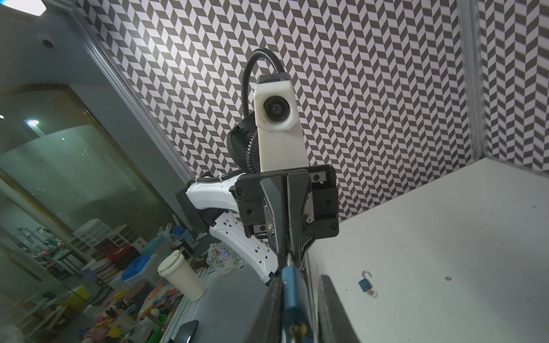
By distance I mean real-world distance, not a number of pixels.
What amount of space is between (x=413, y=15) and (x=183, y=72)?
2.282 feet

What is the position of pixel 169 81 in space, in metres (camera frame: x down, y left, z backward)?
(-0.292, 0.391, -0.593)

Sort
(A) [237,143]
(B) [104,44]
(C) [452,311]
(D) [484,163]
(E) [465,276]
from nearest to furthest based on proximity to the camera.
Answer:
1. (A) [237,143]
2. (C) [452,311]
3. (E) [465,276]
4. (B) [104,44]
5. (D) [484,163]

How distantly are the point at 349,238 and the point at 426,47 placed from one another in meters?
0.608

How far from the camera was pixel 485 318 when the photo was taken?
344mm

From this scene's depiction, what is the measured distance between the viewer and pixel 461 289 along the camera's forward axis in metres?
0.396

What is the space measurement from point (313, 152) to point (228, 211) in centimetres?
35.8

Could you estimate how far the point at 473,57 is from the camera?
571mm

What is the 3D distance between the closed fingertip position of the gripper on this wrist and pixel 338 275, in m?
0.513

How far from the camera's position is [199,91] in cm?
60.5

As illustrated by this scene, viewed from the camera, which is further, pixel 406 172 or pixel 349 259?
pixel 406 172

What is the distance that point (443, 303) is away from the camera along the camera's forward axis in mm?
391

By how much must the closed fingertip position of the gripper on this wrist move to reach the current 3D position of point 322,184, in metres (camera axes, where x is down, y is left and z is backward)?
(-0.048, -0.030, -0.099)

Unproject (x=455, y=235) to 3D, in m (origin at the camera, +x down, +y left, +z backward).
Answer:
(0.128, -0.412, -0.491)

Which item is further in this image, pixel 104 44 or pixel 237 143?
pixel 104 44

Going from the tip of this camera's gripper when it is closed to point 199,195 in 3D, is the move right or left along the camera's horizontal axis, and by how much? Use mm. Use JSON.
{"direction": "left", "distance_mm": 213}

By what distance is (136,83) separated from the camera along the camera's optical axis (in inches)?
23.22

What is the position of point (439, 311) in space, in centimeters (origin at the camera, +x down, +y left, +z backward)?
(24.3, -28.9, -38.3)

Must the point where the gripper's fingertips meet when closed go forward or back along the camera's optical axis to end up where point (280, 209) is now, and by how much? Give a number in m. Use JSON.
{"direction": "forward", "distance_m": 0.033}

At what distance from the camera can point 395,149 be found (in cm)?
70.2

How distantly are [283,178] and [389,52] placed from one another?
64.4 centimetres

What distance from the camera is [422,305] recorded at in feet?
1.330

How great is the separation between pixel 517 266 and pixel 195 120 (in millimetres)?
893

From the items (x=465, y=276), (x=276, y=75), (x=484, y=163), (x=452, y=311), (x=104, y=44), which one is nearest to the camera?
(x=276, y=75)

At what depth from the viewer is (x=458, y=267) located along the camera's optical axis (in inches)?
16.95

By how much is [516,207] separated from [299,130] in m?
0.643

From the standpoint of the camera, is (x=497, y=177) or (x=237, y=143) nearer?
(x=237, y=143)
